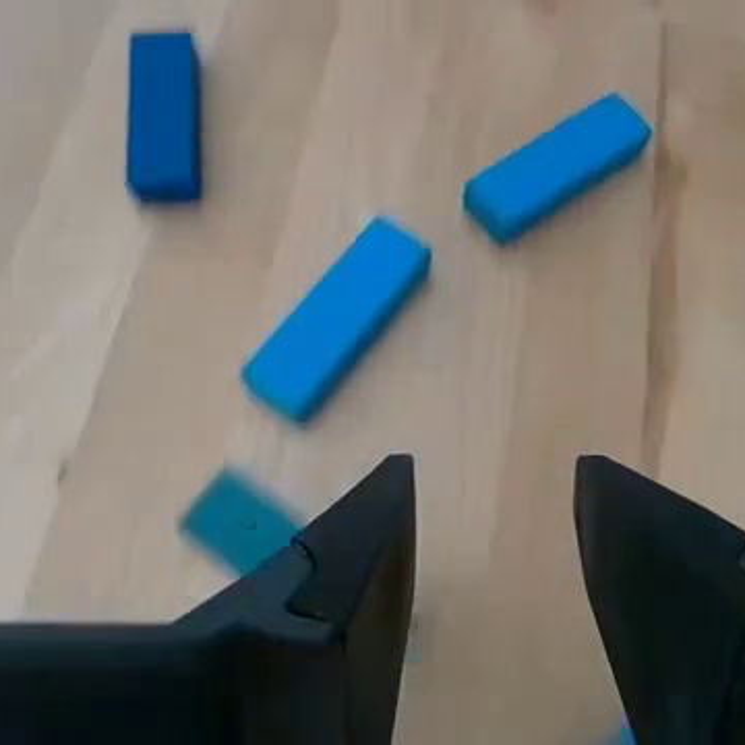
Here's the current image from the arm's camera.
The distance from the fingertips to the blue bar block at (162,52) is 23.6 cm.
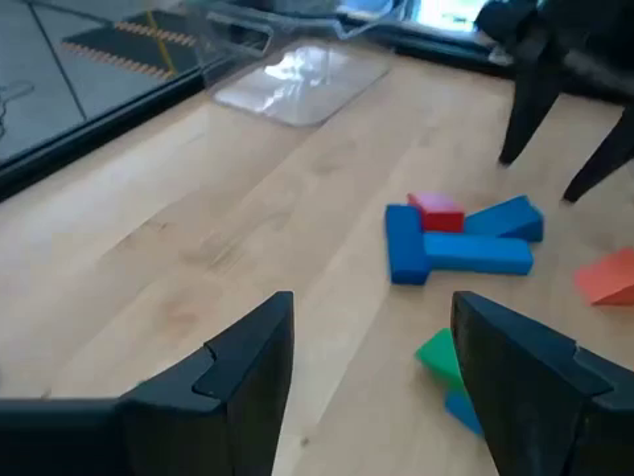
The distance from the fingertips to the blue block at (403,232) is 21.0 cm.
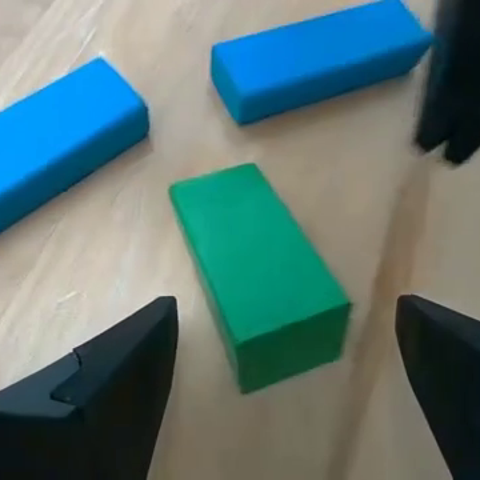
The distance from the fingertips to the green block at (279,300) is 1.0 cm.
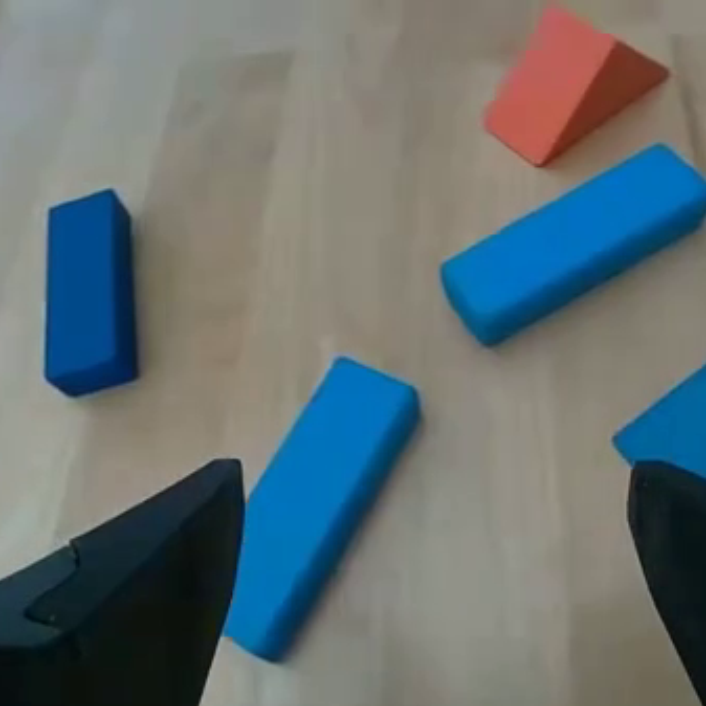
The distance from the fingertips to the blue block at (633,208) is 12.1 cm.
